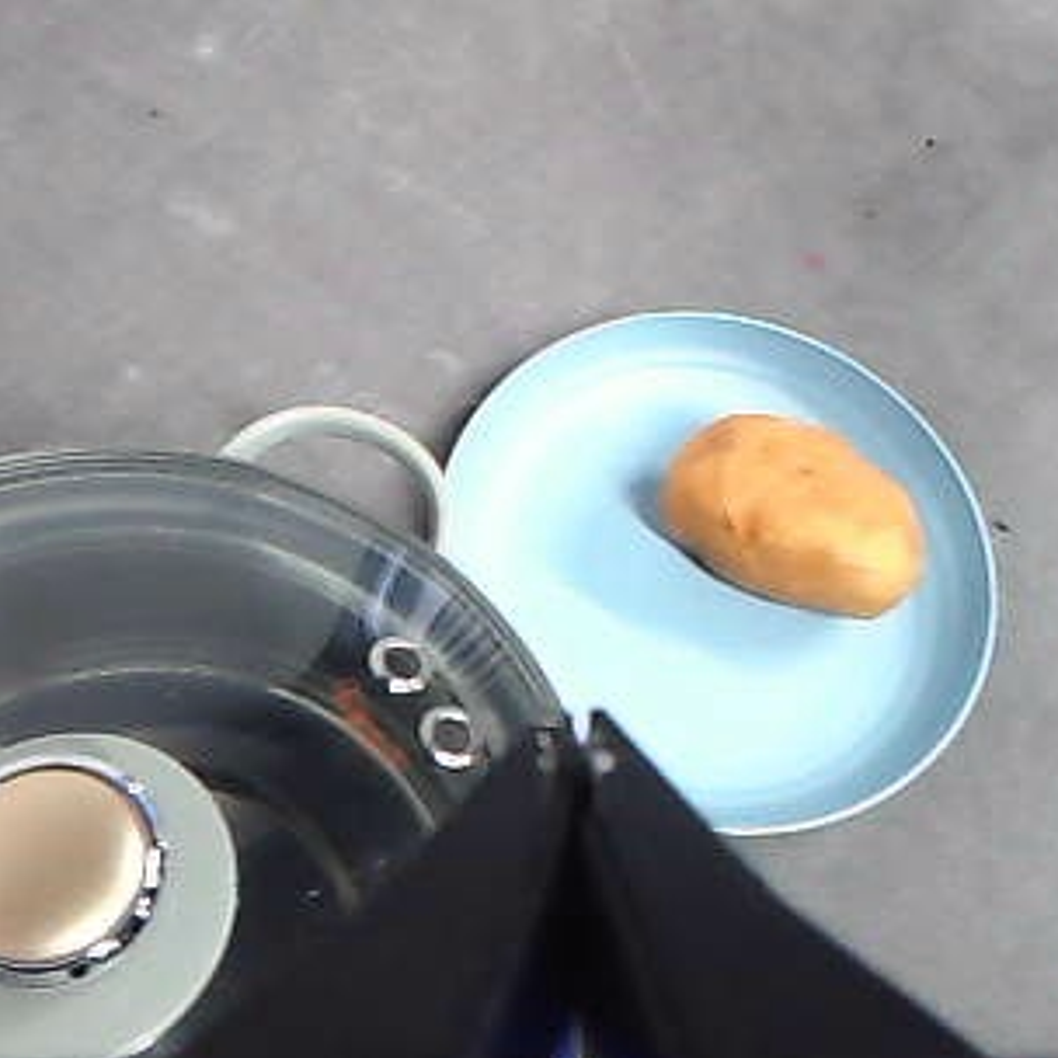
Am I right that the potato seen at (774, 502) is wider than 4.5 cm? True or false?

true

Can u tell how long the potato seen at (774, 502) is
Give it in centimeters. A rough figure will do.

About 9 cm.

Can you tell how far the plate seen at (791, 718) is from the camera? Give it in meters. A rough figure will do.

Roughly 0.55 m from the viewpoint.

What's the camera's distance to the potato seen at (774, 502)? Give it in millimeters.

About 540 mm from the camera.

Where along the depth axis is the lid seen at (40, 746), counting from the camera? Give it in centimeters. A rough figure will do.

Roughly 33 cm.

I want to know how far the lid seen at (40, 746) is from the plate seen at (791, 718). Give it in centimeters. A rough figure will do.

Estimated: 29 cm.

